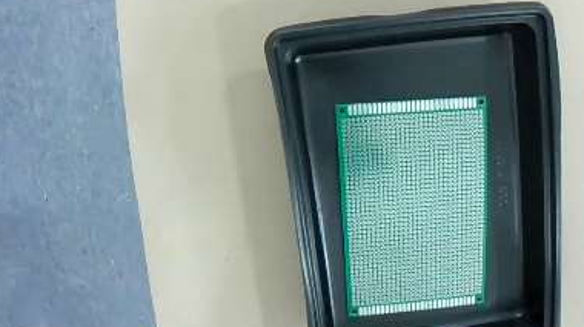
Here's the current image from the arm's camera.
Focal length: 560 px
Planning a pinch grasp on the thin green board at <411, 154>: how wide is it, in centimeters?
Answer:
7.8 cm
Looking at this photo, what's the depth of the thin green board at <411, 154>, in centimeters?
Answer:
28.4 cm
